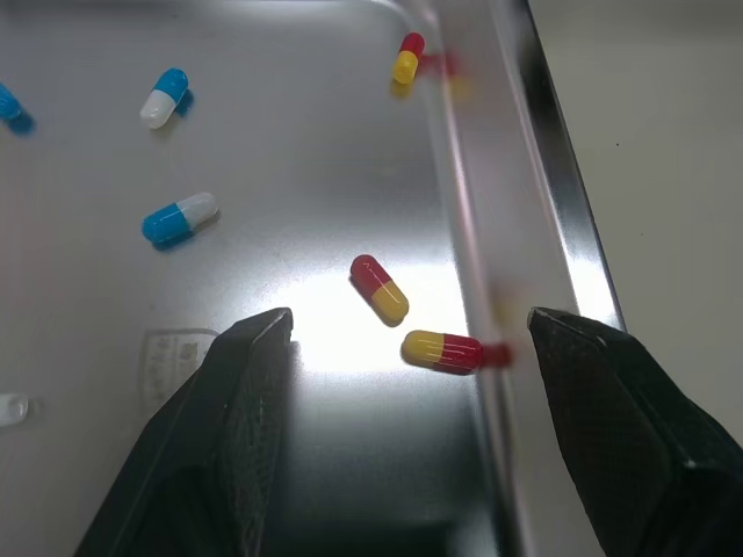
Someone told to hand over the left one of the blue-white capsule seen at [8, 103] and the red-and-yellow capsule seen at [447, 353], as seen in this photo, gives the blue-white capsule seen at [8, 103]. Was that wrong?
[a] no
[b] yes
[a] no
If you walked around to the far side and faced the camera, would the blue-and-white capsule seen at [171, 86] be on your right or left relative to the blue-white capsule seen at [8, 103]?
[a] left
[b] right
[a] left
If this photo were rotated 180 degrees, would the blue-and-white capsule seen at [171, 86] end up left of centre?
[a] no
[b] yes
[a] no
